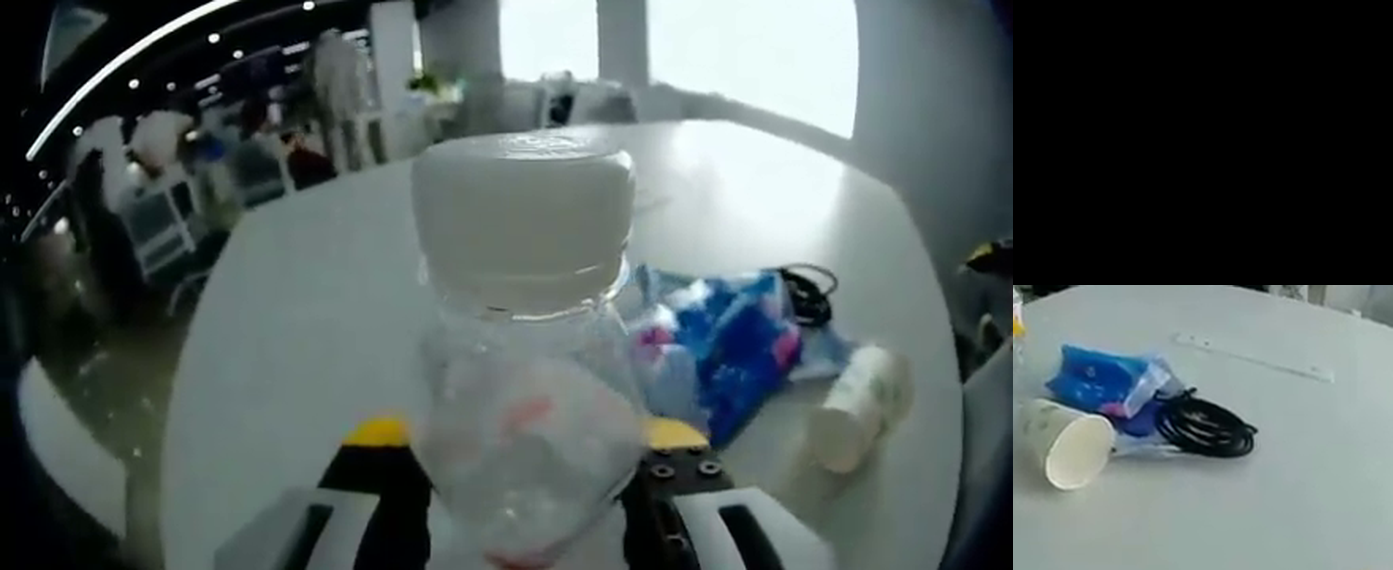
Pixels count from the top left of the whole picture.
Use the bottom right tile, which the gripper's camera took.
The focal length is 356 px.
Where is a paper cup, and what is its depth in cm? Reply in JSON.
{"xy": [1063, 443], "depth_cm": 29.9}
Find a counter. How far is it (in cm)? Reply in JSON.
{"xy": [1366, 521], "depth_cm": 29.0}
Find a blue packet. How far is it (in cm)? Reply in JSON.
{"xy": [1102, 381], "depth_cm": 42.9}
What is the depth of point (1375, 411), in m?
0.464
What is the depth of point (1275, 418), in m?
0.436
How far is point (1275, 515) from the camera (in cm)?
30.2
